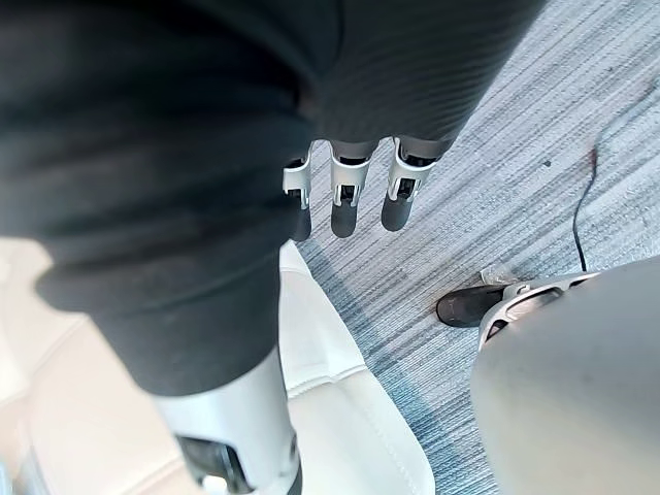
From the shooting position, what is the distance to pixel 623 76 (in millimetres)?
509

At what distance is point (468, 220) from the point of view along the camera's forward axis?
22.53 inches

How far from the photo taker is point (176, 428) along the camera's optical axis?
68 millimetres

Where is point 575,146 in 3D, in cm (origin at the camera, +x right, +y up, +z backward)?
(43.3, 19.4, -52.8)

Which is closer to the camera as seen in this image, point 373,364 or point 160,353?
point 160,353

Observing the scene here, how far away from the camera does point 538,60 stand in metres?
0.557

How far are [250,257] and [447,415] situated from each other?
63.6 centimetres

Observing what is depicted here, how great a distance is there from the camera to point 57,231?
0.166 ft

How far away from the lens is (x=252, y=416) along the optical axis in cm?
7.0

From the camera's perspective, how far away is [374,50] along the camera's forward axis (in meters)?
0.062

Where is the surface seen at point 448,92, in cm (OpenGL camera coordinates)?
(2.9, 3.9, -7.2)

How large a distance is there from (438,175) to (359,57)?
591mm

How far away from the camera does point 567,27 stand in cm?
54.5

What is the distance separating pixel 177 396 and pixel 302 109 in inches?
2.54

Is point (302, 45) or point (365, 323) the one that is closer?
point (302, 45)

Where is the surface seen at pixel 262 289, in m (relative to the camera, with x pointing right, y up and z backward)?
(-0.013, -0.006, -0.066)

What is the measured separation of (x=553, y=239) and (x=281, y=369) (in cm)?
62.0

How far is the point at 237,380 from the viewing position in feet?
0.218

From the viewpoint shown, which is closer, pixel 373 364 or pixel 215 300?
pixel 215 300

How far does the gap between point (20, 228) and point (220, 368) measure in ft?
0.136

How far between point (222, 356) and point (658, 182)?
0.730 metres
